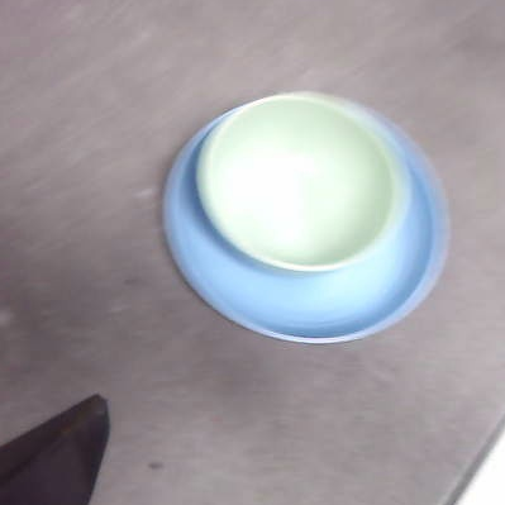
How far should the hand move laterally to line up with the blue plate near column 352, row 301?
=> 2.0 centimeters right
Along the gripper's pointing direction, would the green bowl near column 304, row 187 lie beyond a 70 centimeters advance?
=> no
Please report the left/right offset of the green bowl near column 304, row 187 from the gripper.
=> 1.6 centimeters left
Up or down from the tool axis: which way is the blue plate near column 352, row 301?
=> down
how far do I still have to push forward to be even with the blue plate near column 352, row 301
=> ~27.7 centimeters
